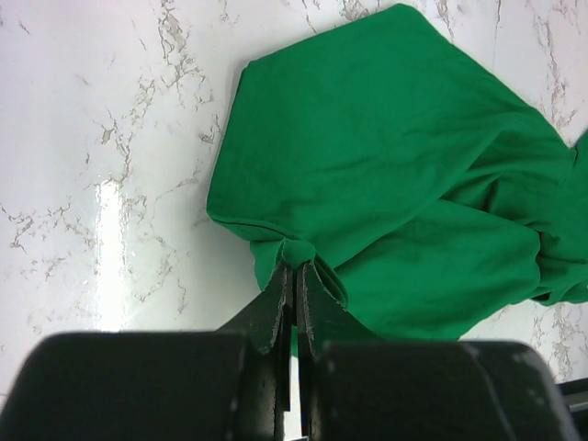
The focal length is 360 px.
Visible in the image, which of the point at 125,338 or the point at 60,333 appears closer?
the point at 125,338

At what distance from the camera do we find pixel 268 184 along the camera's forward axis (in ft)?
1.001

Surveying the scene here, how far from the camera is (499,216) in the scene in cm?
37.7

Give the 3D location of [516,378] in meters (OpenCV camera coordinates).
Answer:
(0.019, 0.014, 0.031)

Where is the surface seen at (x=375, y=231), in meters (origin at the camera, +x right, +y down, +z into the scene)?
(0.069, 0.009, 0.327)

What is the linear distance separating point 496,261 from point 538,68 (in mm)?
232

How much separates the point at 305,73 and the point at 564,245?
311 millimetres

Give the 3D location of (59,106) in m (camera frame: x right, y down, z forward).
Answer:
(-0.170, -0.082, 0.251)

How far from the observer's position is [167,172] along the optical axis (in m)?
0.281

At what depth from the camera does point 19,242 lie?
0.252 meters

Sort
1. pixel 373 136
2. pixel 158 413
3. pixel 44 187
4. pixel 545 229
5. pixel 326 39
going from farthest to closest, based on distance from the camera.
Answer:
1. pixel 545 229
2. pixel 373 136
3. pixel 326 39
4. pixel 44 187
5. pixel 158 413

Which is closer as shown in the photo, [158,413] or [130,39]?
[158,413]

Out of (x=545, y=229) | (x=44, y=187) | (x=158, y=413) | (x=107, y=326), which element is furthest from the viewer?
(x=545, y=229)

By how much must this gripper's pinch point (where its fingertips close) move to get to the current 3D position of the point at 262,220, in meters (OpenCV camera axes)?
(-0.029, -0.020, 0.152)

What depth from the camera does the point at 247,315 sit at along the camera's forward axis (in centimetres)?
8.8

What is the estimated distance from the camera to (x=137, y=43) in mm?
264

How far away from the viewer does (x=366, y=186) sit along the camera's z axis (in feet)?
1.090

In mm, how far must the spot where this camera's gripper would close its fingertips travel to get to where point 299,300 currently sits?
47

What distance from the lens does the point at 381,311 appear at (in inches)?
13.67

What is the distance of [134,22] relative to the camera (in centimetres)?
26.2

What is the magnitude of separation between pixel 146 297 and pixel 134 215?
2.60 inches

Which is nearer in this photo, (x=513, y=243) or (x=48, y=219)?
(x=48, y=219)

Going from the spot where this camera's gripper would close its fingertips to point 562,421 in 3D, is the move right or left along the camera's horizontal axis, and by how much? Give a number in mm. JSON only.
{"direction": "right", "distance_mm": 24}

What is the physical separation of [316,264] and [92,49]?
23.5cm

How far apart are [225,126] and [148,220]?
0.319 feet

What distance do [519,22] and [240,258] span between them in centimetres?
39.0

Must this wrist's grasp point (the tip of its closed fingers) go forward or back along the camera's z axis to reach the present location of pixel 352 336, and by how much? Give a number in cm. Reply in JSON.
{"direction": "back", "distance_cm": 11.5}
